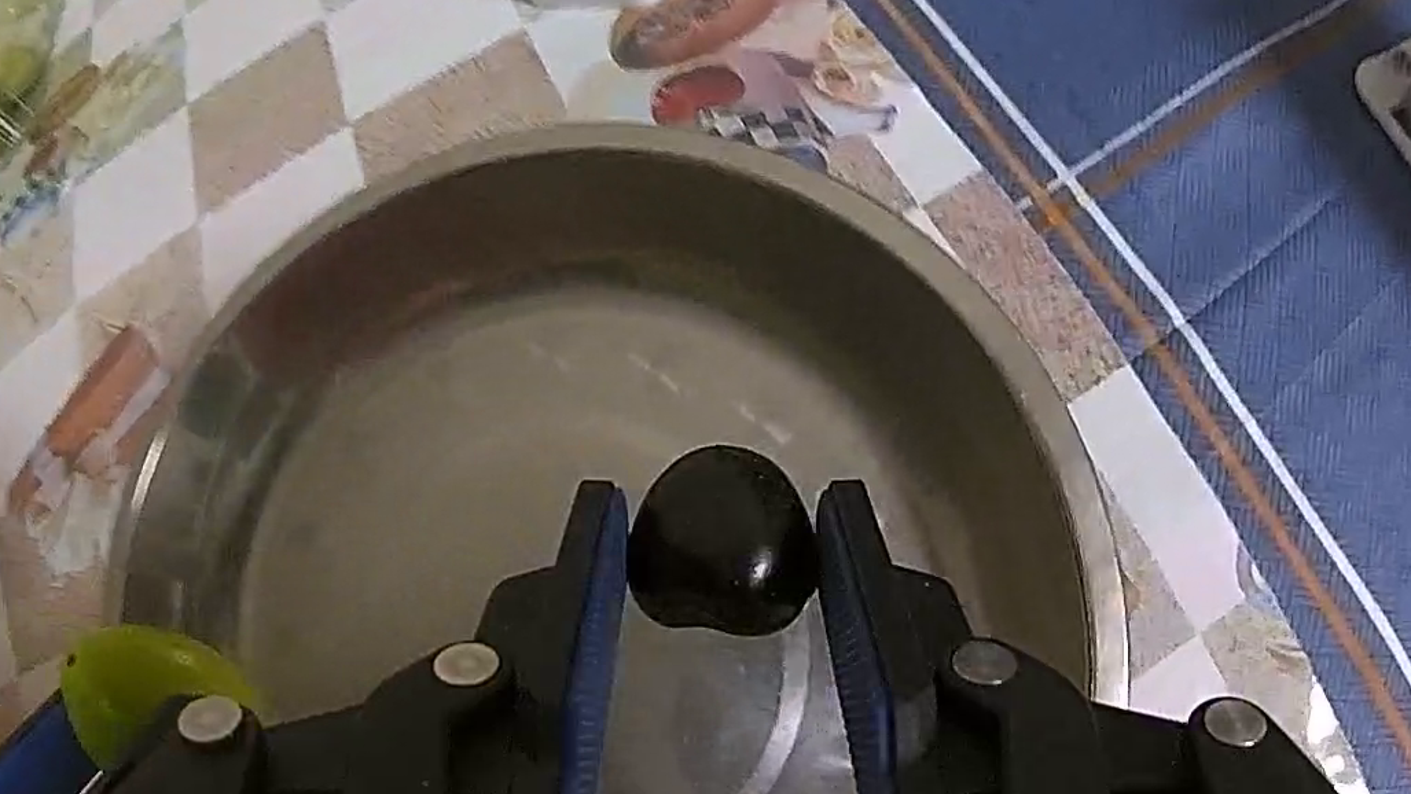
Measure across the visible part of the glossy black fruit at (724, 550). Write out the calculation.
Physical size: about 2.7 cm
Edges: (724, 445), (724, 633)
Apparent size = 633 - 445 = 188 px
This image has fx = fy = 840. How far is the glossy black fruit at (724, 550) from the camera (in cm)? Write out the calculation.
Distance = focal length * physical size / apparent size = 840 * 2.7 / 188 = 12.1 cm
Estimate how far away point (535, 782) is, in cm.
6.5
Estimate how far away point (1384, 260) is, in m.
0.17
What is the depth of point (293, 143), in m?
0.26
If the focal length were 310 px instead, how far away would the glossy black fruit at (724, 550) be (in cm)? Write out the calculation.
Distance = focal length * physical size / apparent size = 310 * 2.7 / 188 = 4.5 cm
